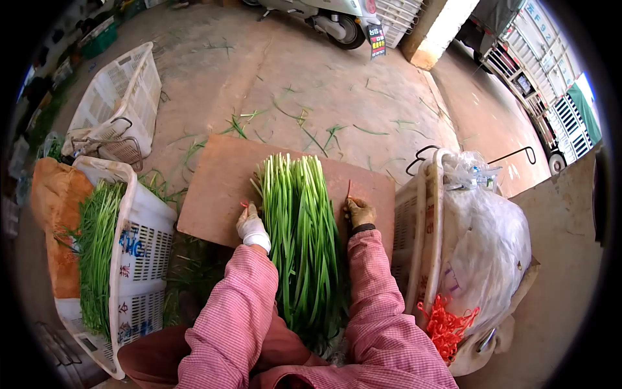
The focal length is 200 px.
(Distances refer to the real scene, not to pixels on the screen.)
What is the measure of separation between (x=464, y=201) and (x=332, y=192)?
0.37m

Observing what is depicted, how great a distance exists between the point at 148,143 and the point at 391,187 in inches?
42.22

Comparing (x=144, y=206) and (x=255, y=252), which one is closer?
(x=255, y=252)

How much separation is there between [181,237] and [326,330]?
0.63m

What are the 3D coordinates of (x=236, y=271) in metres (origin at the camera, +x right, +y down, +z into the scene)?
(-0.116, 0.126, 0.303)

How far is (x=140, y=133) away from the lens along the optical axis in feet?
2.07

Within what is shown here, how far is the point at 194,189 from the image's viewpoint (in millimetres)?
472

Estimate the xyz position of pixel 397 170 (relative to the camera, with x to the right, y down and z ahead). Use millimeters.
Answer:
(493, -138, 979)

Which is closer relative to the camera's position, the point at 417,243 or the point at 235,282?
the point at 235,282

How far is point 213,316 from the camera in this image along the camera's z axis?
236 millimetres

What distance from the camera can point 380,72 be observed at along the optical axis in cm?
125.3

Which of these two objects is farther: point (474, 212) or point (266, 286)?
point (474, 212)

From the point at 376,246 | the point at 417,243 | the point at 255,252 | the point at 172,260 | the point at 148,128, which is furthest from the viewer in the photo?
the point at 148,128

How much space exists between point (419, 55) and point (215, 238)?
212.5cm

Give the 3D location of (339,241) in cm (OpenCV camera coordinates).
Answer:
(8.4, 10.9, 47.5)

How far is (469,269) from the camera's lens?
31.1cm

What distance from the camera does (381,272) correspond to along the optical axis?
0.36 meters

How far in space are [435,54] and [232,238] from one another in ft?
7.04

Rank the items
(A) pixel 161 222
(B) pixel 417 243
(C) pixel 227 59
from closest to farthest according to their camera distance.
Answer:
(B) pixel 417 243 → (A) pixel 161 222 → (C) pixel 227 59

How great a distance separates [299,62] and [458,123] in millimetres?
1469

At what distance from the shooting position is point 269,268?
0.33 m

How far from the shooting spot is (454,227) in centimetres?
38.5

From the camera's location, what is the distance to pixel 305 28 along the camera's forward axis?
50.97 inches
